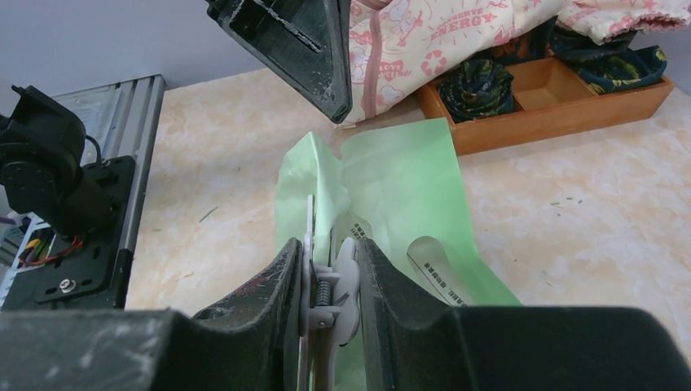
The depth of the point at (398, 77) is 42.5 cm.
The point at (509, 330) lies at roughly 3.3 cm from the camera.
The distance from the camera to the point at (147, 191) is 44.2 cm.
The estimated depth of the point at (101, 133) from the camera is 51.9 cm.
The estimated depth of the point at (37, 16) from the camera is 51.3 cm.
